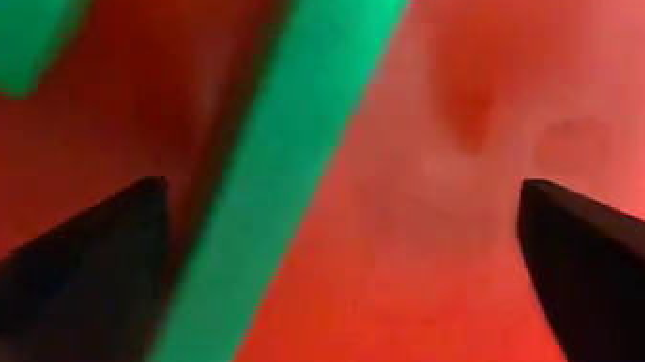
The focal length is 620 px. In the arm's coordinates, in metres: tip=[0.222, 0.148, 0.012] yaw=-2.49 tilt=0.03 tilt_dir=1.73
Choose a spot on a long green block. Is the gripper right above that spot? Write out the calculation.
Long green block: pixel (268, 179)
Where the gripper would land: (339, 157)
Offset right in the image ≈ -0.012 m
Offset up in the image ≈ 0.013 m, ignoring height (the point only appears below the landing spot because of the viewpoint)
Image right, in the arm's axes = (cos(yaw), sin(yaw)) = (cos(-2.49), sin(-2.49)) = (-0.795, -0.606)
Image up, in the arm's axes = (-sin(yaw), cos(yaw)) = (0.606, -0.795)
Move = offset right × image right + offset up × image up = -0.012 × (-0.795, -0.606) + 0.013 × (0.606, -0.795) = (0.017, -0.003) m
Target = tip + move = (0.222, 0.148) + (0.017, -0.003) = (0.239, 0.145) m
Distance to move = √(0.017² + (-0.003)²) = 0.017 m
Lined up (within 0.02 m)? 0.017 < 0.02, so yes
